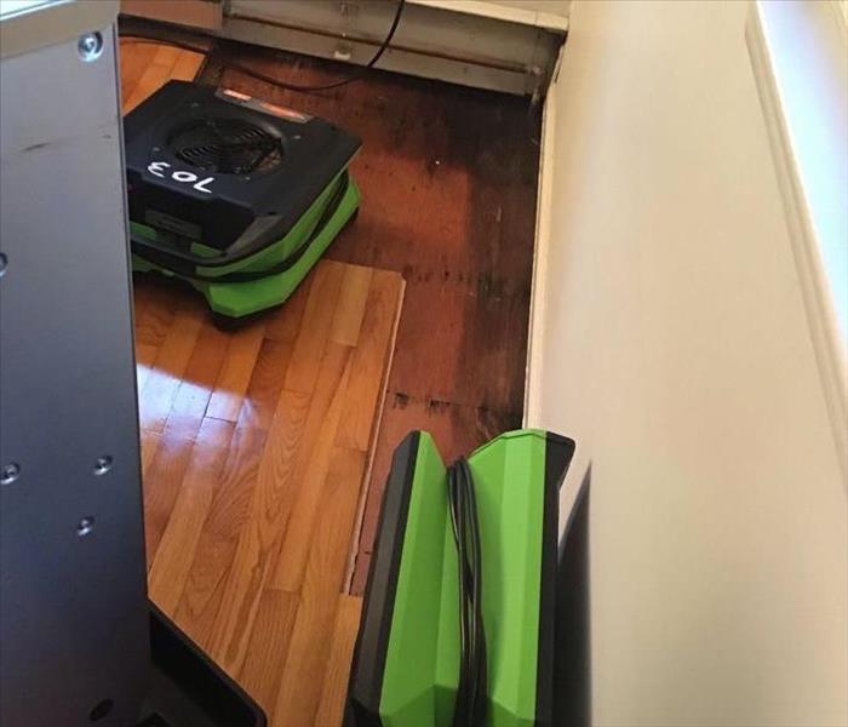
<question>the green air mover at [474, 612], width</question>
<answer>about 0.7 feet</answer>
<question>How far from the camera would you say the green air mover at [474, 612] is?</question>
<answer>about 6.6 feet</answer>
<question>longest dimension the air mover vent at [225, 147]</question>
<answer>about 0.6 feet</answer>
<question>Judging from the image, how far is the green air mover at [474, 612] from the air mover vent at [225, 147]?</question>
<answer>about 3.9 feet</answer>
